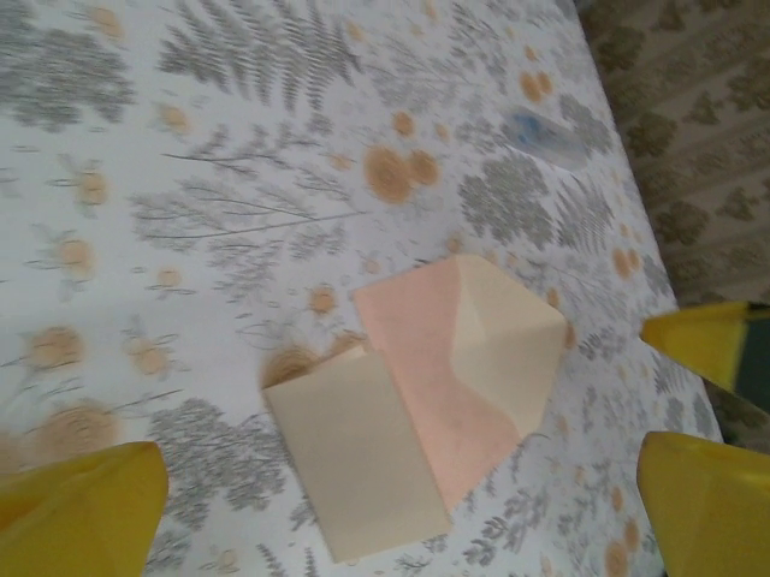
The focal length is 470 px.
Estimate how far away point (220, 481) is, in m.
0.231
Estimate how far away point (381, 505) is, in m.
0.252
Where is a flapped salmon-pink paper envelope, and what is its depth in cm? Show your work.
Position in the image: (469, 343)
Endpoints: (436, 263), (519, 442)
Size in the image = √((519 − 436)² + (442 − 263)²) = 197 px
Physical size ≈ 15.9 cm
Distance from the camera = focal length × physical size / size in the image = 470 × 15.9 / 197 = 37.9 cm
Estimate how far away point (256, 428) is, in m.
0.248
